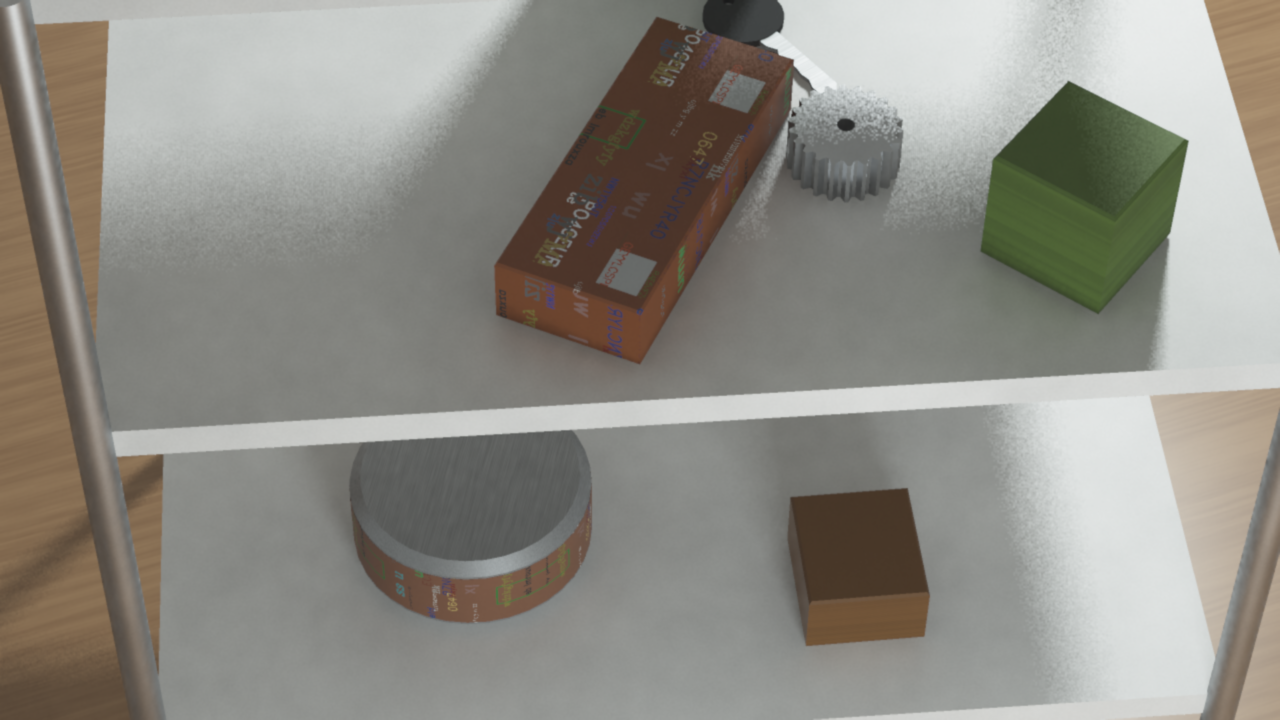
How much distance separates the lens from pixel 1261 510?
3.224ft

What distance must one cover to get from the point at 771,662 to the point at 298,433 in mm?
228

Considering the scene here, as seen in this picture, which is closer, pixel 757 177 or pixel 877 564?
pixel 757 177

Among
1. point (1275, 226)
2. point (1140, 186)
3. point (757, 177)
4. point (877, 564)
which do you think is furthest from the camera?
point (1275, 226)

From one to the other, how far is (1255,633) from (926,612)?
113mm

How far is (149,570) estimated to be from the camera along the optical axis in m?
1.328

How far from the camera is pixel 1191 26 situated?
3.379ft

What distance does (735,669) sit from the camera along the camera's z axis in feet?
3.510

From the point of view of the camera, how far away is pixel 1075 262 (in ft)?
3.068

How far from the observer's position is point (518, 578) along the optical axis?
106.3cm

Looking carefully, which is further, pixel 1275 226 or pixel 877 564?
pixel 1275 226

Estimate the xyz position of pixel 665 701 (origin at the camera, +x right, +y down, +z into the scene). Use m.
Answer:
(0.009, 0.117, 1.061)

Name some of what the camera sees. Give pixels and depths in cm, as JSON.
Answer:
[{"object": "box", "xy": [644, 190], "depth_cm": 94.4}, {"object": "block", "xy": [1083, 196], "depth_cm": 91.8}]

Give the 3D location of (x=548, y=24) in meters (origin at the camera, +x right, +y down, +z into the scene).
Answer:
(-0.030, -0.112, 1.028)

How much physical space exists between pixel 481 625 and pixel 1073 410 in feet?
0.783

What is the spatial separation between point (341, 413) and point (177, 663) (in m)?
0.191

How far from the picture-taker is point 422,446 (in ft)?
3.572

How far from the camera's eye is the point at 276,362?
0.929 metres
